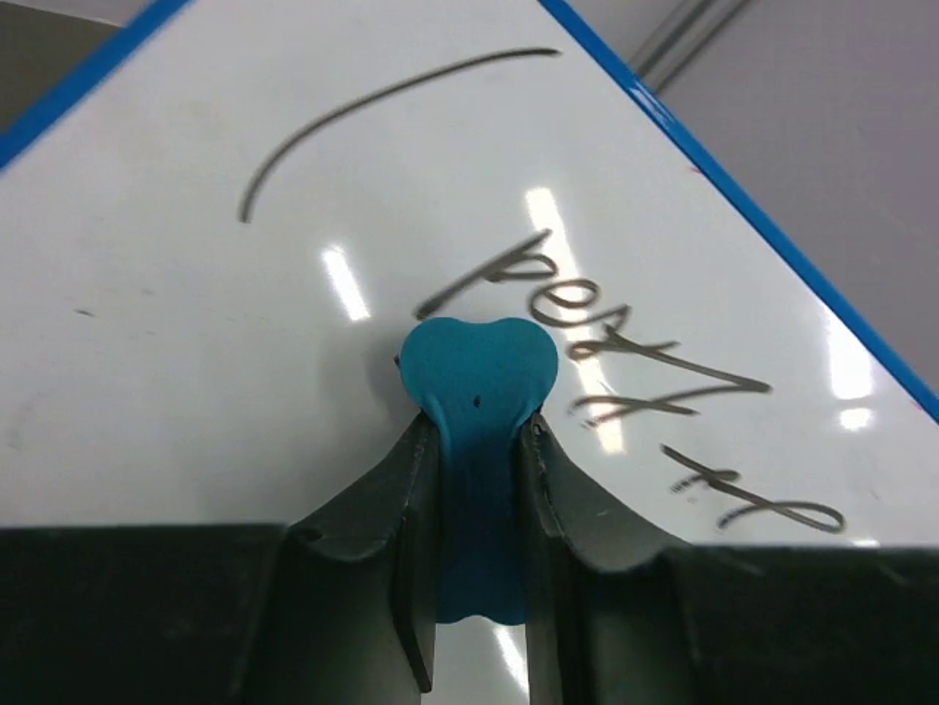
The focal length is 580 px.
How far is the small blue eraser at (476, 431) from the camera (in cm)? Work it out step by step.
Actual span ≈ 6.7 cm
Edges: (473, 614), (479, 324)
Apparent span = √((479 − 473)² + (614 − 324)²) = 290 px
Depth = focal length × actual span ÷ apparent span = 580 × 6.7 ÷ 290 = 13.4 cm
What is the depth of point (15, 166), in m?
0.139
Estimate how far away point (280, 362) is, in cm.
14.9
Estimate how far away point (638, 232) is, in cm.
16.8
